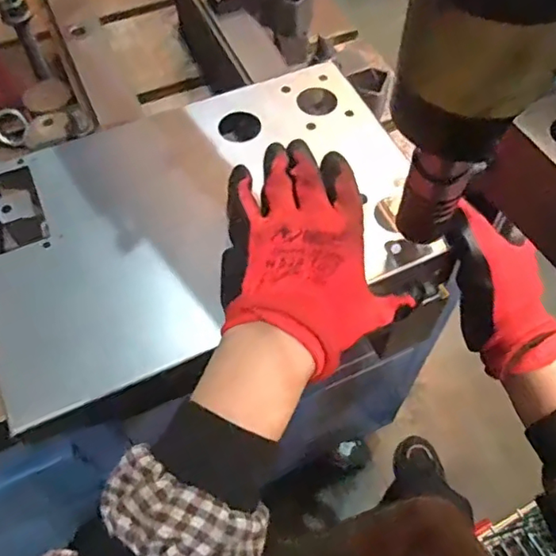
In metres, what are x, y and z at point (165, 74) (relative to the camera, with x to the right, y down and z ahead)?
(-0.127, -0.228, 0.643)

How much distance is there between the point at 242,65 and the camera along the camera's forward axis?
539 millimetres

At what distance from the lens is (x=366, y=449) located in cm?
116.6

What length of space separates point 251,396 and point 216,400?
0.02m

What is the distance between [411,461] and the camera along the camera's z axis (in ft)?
3.72

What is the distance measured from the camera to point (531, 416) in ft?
1.17

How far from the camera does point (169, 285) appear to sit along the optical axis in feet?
1.16

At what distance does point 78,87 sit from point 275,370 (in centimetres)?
38.1

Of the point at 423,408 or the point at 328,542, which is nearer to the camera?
the point at 328,542

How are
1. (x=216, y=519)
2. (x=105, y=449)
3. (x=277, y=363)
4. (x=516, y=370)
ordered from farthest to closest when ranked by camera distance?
(x=105, y=449) > (x=516, y=370) > (x=277, y=363) > (x=216, y=519)

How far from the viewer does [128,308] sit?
1.144 ft

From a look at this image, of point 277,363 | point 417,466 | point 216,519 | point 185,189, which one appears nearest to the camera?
point 216,519

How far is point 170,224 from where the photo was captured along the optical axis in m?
0.38

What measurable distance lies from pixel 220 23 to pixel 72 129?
21.1 cm

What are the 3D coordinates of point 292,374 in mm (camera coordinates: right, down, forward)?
(7, 51, 288)

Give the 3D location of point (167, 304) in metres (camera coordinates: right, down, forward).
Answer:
(-0.069, 0.017, 0.349)

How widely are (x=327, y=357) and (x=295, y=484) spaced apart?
0.96 metres

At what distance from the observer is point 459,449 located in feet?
3.83

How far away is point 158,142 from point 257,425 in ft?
0.77

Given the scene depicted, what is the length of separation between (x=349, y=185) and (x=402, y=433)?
3.121ft

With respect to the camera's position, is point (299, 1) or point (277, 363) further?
point (299, 1)

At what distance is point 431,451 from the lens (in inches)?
45.28

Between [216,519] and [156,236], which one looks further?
[156,236]
